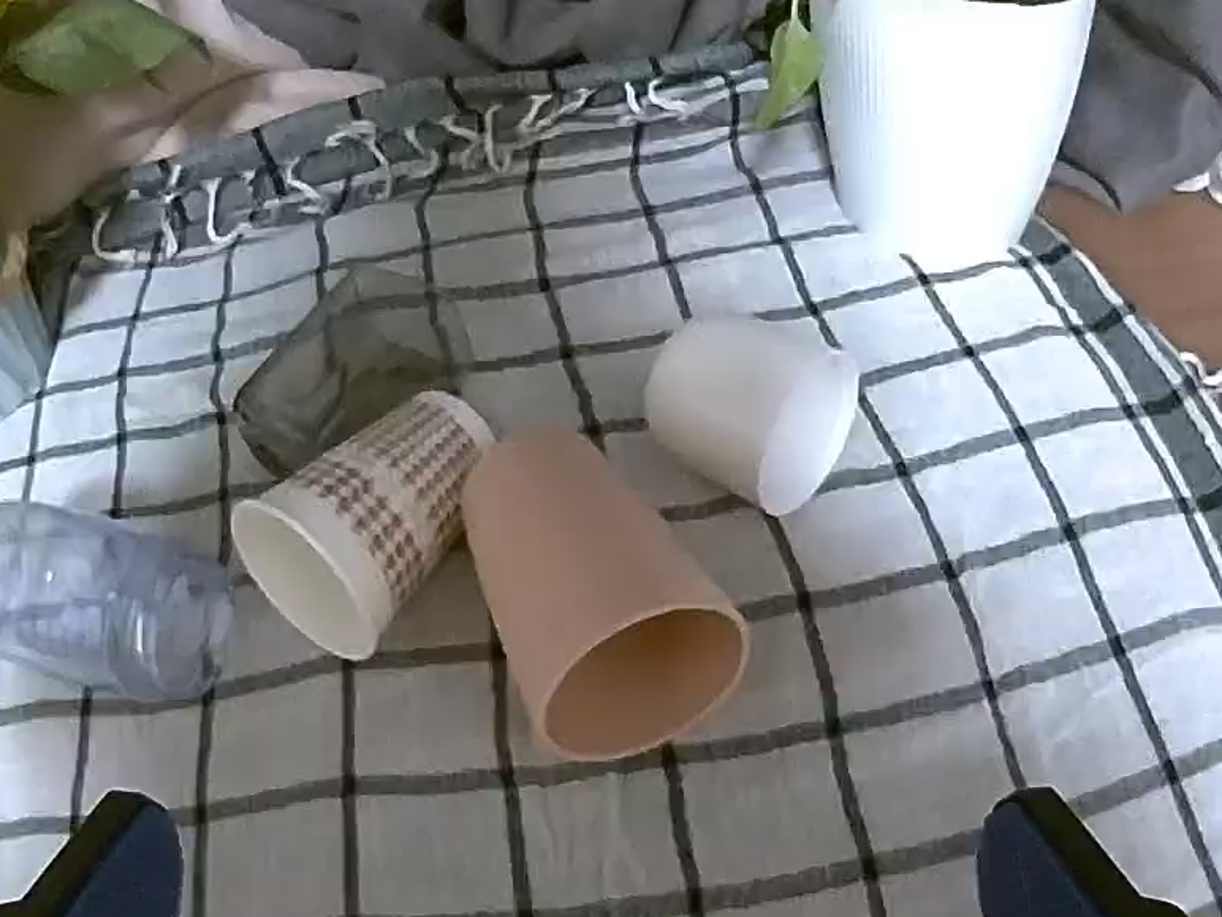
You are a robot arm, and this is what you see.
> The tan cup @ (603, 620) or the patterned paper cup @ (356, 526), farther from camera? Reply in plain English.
The patterned paper cup is the farther one.
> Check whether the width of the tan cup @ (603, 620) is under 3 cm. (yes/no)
no
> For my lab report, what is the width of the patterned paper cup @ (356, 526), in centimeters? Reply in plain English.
The patterned paper cup @ (356, 526): about 5.9 cm.
